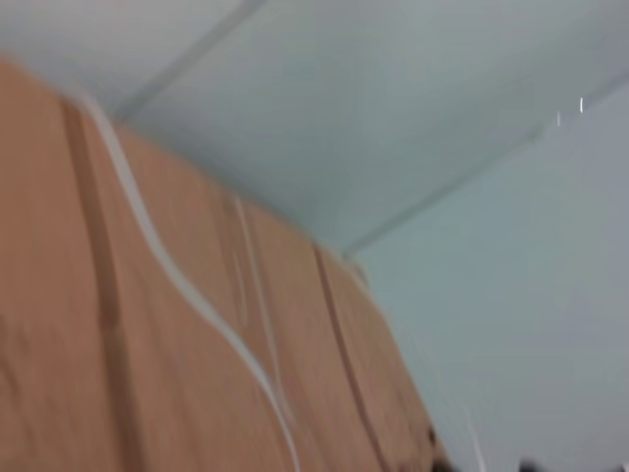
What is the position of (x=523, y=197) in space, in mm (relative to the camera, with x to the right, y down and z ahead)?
(267, -51, 746)

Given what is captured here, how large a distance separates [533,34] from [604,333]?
34.2 centimetres

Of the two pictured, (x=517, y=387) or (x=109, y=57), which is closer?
(x=109, y=57)

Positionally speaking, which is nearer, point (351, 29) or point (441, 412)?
point (351, 29)

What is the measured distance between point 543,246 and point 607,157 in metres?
0.126

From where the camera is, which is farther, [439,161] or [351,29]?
[439,161]

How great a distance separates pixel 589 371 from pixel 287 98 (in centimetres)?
45.8

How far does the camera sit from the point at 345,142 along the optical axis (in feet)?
2.347

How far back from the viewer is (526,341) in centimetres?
71.9

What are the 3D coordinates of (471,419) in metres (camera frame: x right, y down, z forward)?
(0.197, 0.219, 0.730)

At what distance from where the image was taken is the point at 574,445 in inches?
26.56

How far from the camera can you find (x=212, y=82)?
25.32 inches

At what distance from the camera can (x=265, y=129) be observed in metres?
0.691

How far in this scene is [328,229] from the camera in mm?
804

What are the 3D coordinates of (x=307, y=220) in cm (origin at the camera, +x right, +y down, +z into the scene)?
(-0.1, -2.4, 79.0)

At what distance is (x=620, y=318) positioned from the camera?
67.8 cm

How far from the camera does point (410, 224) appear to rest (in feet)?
2.639

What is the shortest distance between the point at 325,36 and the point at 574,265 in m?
0.389

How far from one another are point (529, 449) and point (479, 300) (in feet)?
0.590

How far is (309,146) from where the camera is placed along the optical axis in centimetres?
71.3

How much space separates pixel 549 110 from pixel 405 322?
0.315 m
